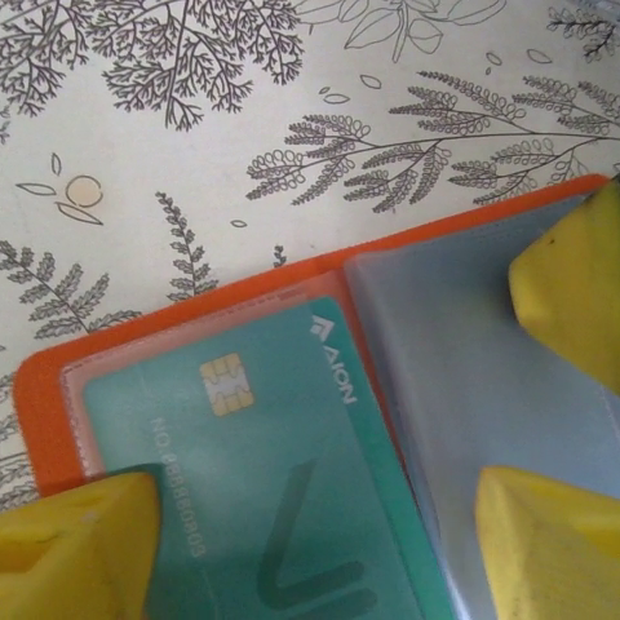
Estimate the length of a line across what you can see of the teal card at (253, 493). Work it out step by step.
True size ≈ 4.7 cm
Opposite edges: (162, 525), (393, 445)
Size in pixels = √((393 - 162)² + (525 - 445)²) = 244 px
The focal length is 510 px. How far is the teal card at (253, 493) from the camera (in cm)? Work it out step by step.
Depth = focal length · true size / size in pixels = 510 · 4.7 / 244 = 9.8 cm
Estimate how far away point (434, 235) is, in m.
0.119
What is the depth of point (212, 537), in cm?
9.5
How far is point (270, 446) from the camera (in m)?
0.099
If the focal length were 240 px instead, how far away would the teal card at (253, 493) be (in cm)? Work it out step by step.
Depth = focal length · true size / size in pixels = 240 · 4.7 / 244 = 4.6 cm
